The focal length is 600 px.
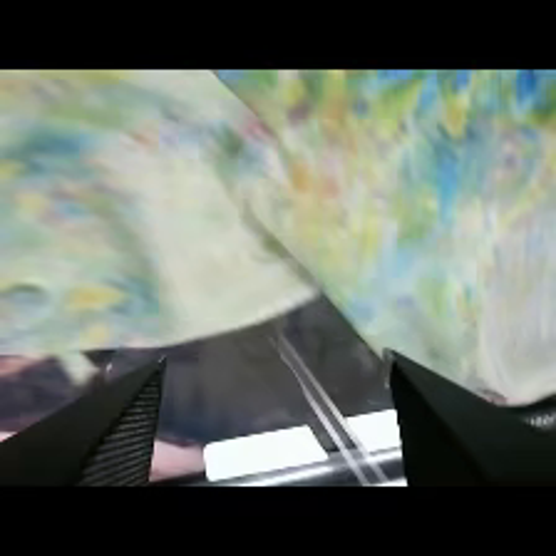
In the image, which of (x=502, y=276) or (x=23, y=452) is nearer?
(x=23, y=452)

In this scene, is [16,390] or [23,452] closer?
[23,452]

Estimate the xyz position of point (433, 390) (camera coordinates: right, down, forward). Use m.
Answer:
(0.029, 0.017, 0.099)

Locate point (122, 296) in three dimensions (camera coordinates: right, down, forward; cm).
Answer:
(-5.8, 0.4, 25.1)

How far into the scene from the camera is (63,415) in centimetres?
9.2

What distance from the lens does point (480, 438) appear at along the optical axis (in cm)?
8.4

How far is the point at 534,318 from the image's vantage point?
298 mm

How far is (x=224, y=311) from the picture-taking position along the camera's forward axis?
265mm

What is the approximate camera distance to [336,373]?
287mm

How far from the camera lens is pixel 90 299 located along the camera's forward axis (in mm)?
248

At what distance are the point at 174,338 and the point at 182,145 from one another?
84 millimetres

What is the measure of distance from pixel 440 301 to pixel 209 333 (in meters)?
0.11

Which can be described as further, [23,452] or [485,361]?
[485,361]

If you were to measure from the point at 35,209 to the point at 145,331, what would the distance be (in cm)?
6.8

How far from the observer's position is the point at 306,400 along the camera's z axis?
288mm

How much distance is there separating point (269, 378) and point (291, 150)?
10.6 centimetres

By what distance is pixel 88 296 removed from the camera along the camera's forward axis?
247mm

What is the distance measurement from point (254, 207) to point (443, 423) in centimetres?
17.5

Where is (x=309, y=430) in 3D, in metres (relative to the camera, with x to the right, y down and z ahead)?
(0.024, 0.070, 0.292)

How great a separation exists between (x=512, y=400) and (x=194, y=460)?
0.544ft

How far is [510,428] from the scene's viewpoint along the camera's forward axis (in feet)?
0.28
